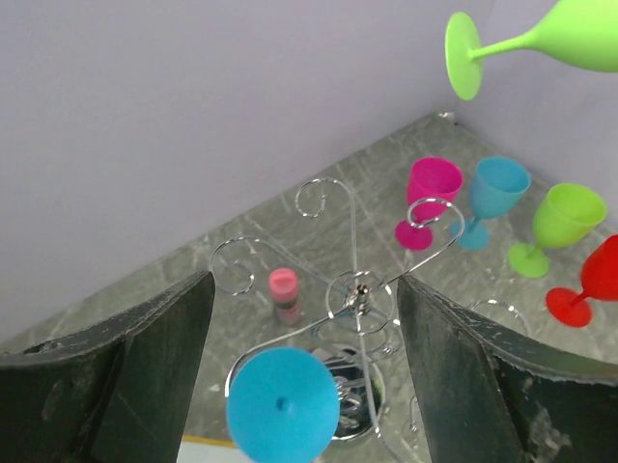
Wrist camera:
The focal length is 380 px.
[request] Which object lies further away from the lens, the point at 178,50 or the point at 35,15? Answer in a sentence.
[reply] Of the point at 178,50 and the point at 35,15, the one sitting further away is the point at 178,50.
[request] I'm wondering how far the point at 364,167 is from the small pink bottle at 282,294. Answer in a sentence.
[reply] The Euclidean distance from the small pink bottle at 282,294 to the point at 364,167 measures 42.2 cm.
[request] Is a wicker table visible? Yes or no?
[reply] No
